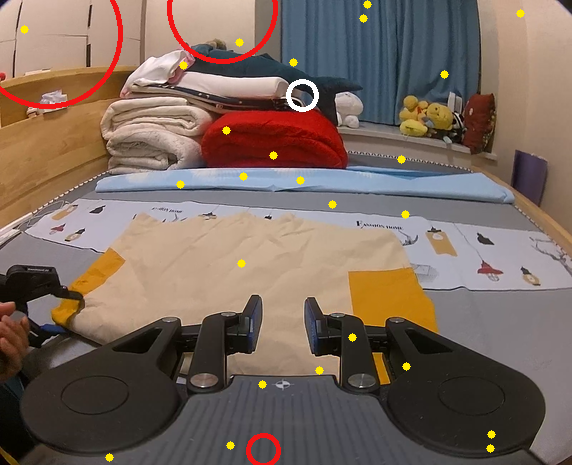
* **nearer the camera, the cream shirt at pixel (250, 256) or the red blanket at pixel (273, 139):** The cream shirt
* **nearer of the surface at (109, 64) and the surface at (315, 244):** The surface at (315, 244)
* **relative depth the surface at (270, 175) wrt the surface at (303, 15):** -24.6 in
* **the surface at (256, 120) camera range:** 37.2 in
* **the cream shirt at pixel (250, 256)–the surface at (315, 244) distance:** 4.6 in
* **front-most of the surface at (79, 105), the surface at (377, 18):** The surface at (79, 105)
